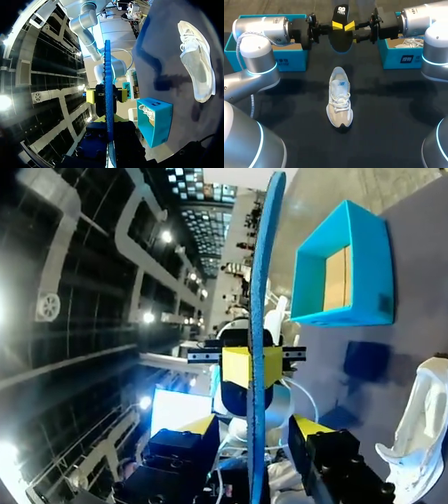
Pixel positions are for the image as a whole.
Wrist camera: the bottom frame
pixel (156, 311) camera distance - 277.4 in
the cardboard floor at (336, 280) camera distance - 22.2 in
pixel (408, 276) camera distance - 9.6 in
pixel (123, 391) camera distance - 228.6 in
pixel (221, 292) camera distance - 285.4 in
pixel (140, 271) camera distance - 225.8 in
